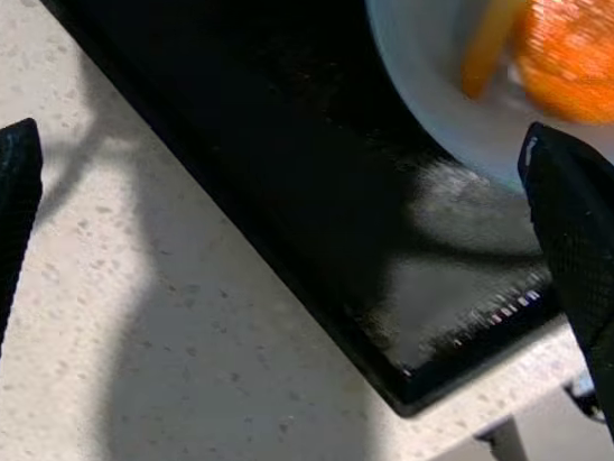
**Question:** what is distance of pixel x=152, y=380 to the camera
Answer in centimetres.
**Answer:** 27.8 centimetres

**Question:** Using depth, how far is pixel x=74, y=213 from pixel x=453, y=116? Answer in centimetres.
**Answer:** 13.8 centimetres

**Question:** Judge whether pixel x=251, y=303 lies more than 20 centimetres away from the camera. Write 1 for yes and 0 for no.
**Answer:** 1

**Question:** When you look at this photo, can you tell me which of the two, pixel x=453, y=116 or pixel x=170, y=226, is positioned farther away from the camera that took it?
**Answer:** Pixel x=170, y=226

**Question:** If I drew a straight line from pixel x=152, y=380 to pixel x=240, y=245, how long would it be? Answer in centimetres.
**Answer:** 6.7 centimetres

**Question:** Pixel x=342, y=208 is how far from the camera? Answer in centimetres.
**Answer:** 24.0 centimetres

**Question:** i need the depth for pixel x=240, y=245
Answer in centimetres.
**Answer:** 25.7 centimetres

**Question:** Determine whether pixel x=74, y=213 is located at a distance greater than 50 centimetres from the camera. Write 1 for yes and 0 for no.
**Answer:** 0

